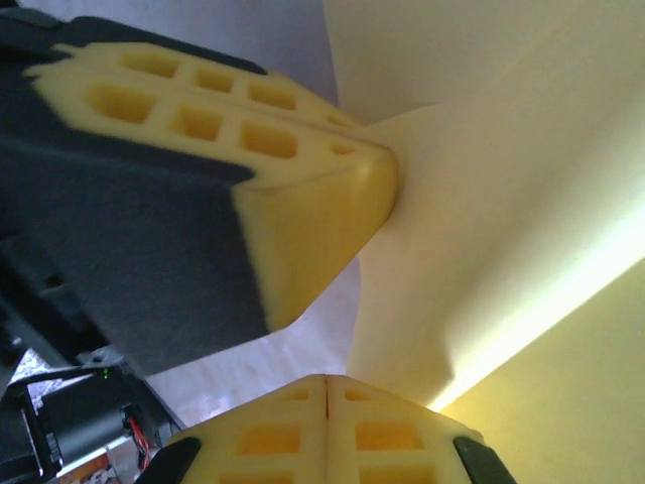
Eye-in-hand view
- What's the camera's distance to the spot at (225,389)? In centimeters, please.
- 19.8 centimeters.
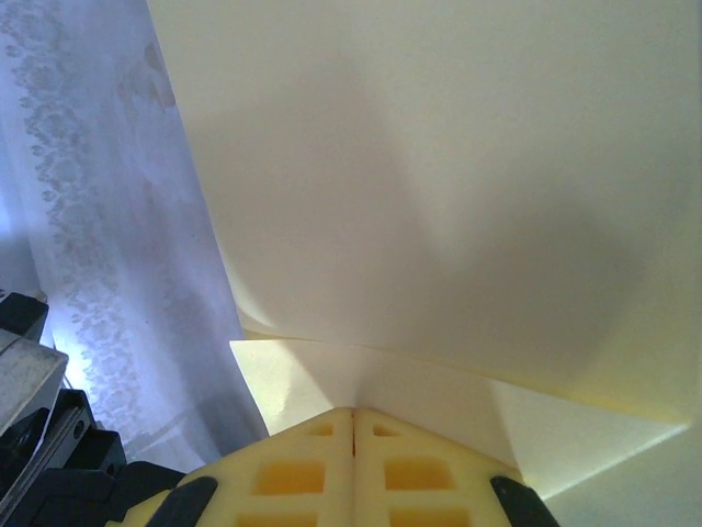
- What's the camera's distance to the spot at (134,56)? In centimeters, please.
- 14.5 centimeters.
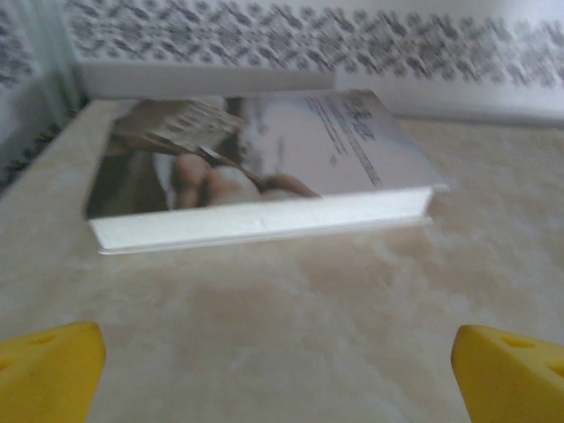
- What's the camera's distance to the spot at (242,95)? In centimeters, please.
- 36.8 centimeters.
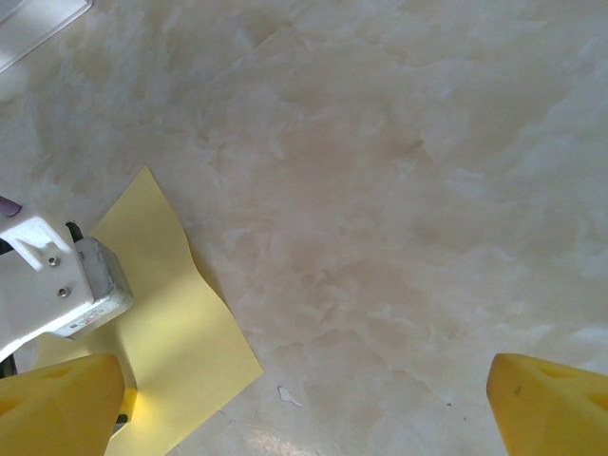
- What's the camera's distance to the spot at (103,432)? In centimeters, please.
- 8.6 centimeters.
